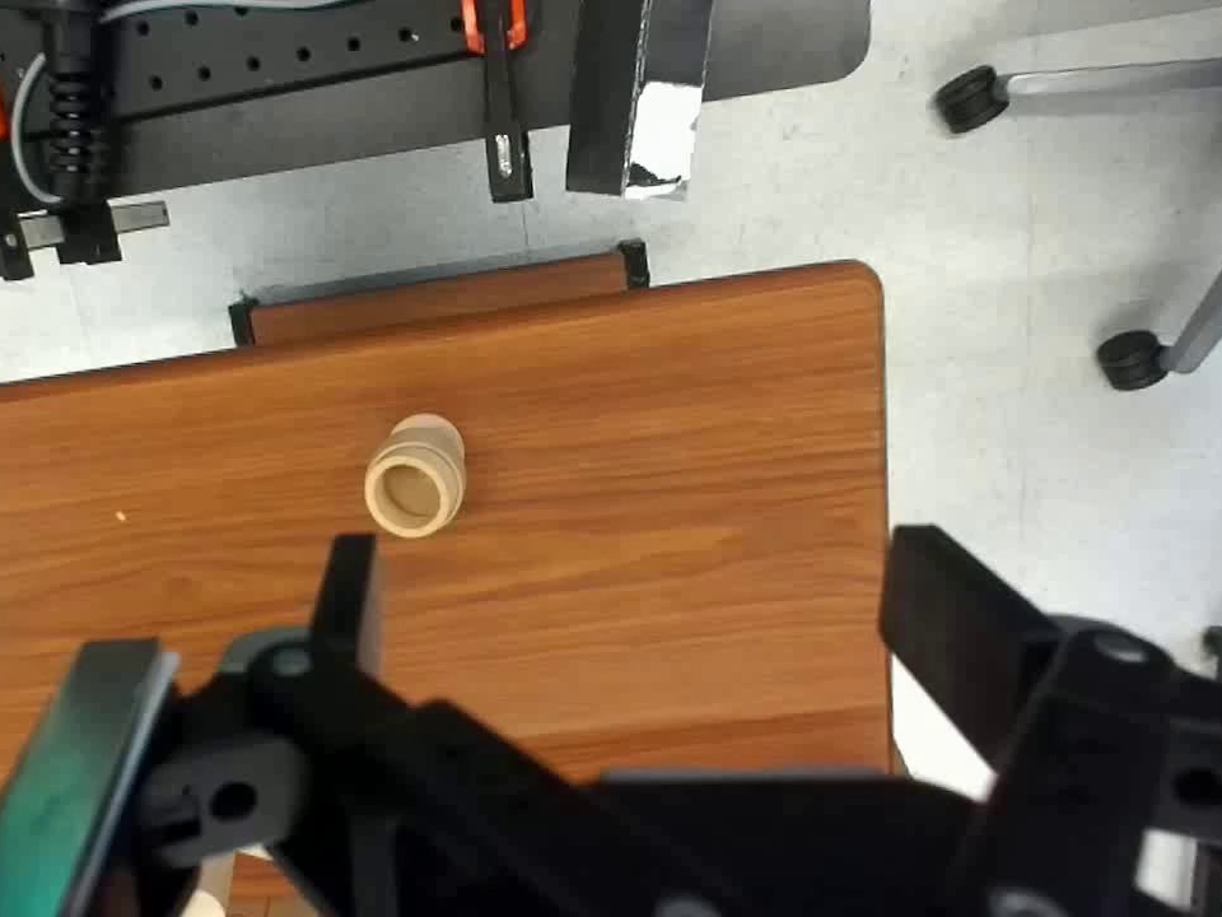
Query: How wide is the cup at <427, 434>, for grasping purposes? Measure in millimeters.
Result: Approximately 46 mm.
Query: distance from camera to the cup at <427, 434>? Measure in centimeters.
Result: Approximately 44.3 cm.
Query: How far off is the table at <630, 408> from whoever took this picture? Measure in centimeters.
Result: Approximately 47.1 cm.
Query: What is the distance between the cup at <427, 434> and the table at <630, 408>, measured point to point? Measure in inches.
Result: Approximately 4.2 in.
